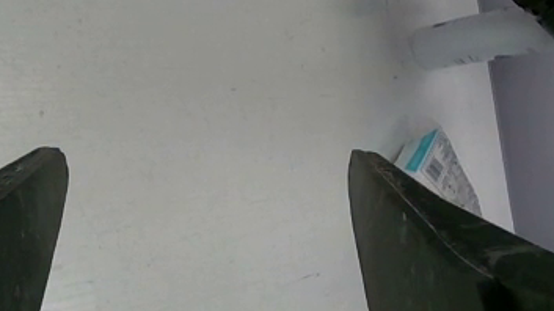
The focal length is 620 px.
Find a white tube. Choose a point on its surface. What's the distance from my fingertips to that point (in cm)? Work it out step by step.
Where the fingertips would meet: pixel (204, 163), depth ≈ 14.9 cm
White tube: pixel (487, 36), depth ≈ 53.4 cm
Ahead = object depth - fingertip depth = 53.4 - 14.9 = 38.5 cm
Right of the fingertips ≈ 23.2 cm
Down from the fingertips ≈ -6.6 cm
Distance = sqrt(ahead^2 + right^2 + down^2) = sqrt(38.5^2 + 23.2^2 + (-6.6)^2) = 45.4 cm
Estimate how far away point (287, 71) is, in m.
0.468
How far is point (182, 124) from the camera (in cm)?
39.5
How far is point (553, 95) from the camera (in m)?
0.704
